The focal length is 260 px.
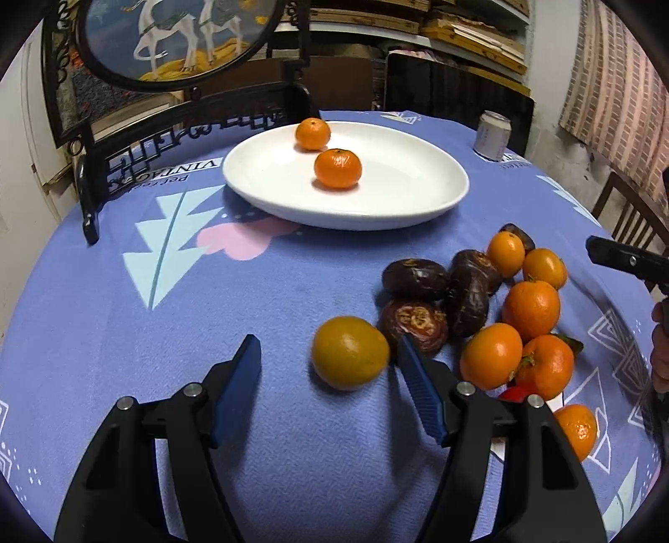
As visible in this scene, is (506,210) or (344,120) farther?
(344,120)

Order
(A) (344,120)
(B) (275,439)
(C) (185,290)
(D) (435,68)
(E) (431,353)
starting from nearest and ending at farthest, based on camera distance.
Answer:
1. (B) (275,439)
2. (E) (431,353)
3. (C) (185,290)
4. (A) (344,120)
5. (D) (435,68)

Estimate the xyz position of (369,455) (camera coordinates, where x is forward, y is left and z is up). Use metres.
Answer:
(0.099, -0.018, -0.087)

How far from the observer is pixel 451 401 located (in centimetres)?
7.0

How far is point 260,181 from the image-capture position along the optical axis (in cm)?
24.7

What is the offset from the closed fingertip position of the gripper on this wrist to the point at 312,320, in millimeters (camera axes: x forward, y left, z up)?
(21, 11, 7)

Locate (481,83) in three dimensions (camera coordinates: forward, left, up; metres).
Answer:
(0.823, -0.724, 0.912)

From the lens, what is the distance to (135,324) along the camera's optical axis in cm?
13.7

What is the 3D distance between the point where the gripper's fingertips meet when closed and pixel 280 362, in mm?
31

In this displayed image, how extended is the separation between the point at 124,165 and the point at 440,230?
389 millimetres

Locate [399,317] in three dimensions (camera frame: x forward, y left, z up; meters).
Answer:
(0.132, -0.036, -0.024)

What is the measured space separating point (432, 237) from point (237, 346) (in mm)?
175

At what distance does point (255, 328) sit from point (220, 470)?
8.5cm

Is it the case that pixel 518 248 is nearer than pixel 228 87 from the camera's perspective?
Yes

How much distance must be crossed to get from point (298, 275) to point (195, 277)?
3.03 inches

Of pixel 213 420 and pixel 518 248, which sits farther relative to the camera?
pixel 518 248

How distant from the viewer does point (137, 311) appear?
0.144 m

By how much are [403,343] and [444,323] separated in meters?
0.033

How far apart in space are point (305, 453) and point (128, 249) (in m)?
0.223

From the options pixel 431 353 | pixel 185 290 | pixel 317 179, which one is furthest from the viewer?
pixel 317 179

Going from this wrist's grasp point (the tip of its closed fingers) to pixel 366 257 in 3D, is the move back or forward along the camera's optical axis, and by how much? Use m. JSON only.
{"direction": "forward", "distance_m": 0.058}

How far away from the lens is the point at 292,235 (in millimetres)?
203

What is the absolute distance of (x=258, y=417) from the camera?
0.110m

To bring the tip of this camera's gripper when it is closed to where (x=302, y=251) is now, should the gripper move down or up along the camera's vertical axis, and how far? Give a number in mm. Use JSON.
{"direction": "up", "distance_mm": 51}

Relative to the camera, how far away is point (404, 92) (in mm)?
867

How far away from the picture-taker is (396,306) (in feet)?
0.448

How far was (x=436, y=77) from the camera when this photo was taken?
2.661 feet
